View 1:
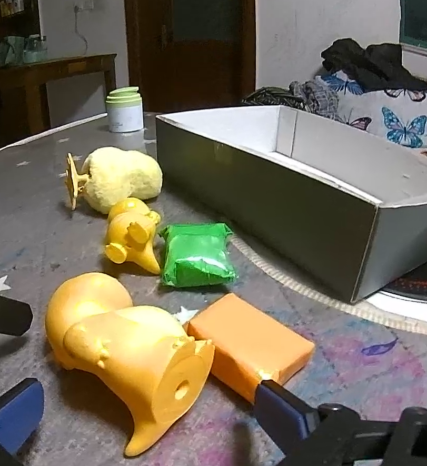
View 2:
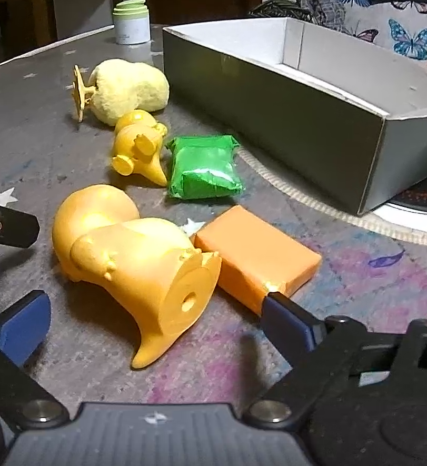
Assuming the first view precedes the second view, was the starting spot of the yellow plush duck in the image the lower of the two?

yes

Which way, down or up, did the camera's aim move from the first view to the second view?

down

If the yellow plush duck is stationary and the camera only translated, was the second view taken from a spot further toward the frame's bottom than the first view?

yes

